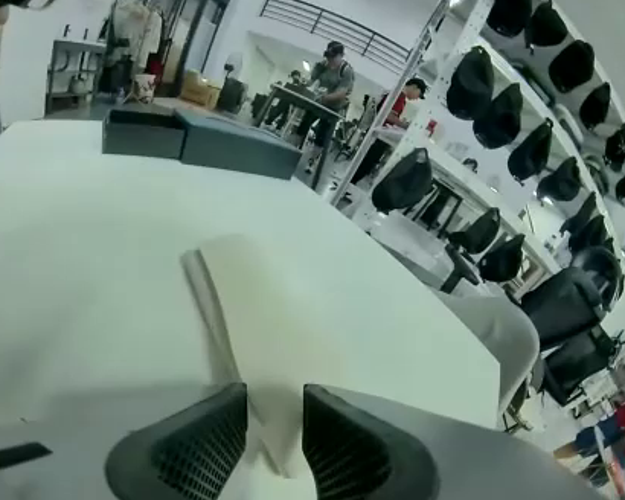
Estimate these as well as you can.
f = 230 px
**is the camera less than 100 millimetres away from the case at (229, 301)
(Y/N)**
N.

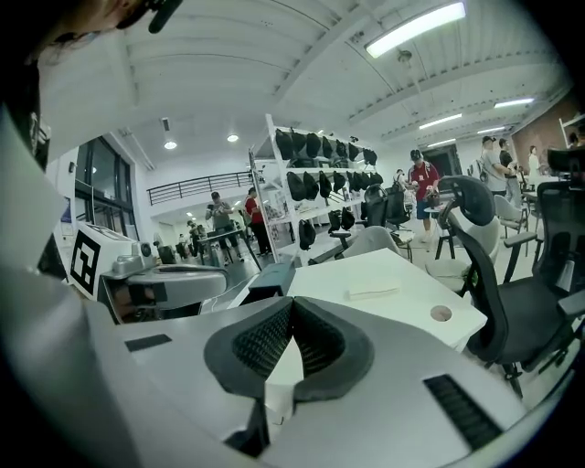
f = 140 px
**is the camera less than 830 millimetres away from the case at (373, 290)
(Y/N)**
Y.

